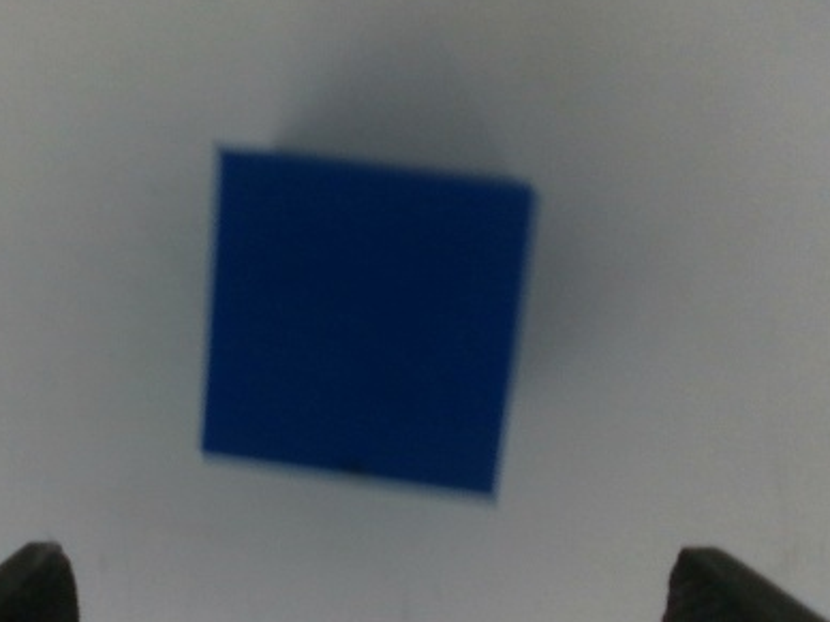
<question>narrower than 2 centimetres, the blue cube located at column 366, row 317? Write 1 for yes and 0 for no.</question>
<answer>0</answer>
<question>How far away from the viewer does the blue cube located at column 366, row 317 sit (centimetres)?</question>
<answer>15.5 centimetres</answer>
